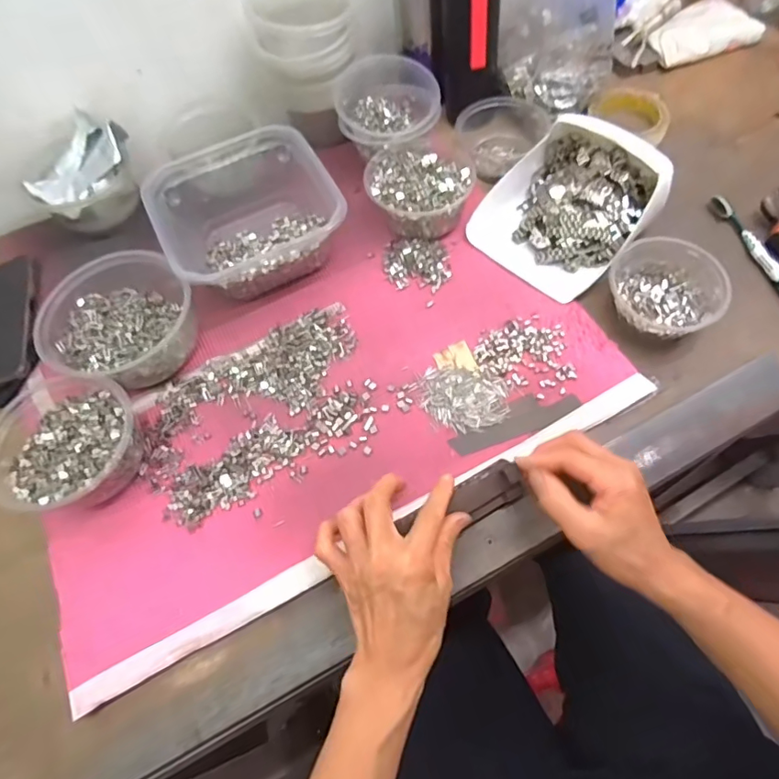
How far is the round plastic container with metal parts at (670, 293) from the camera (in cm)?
50.2
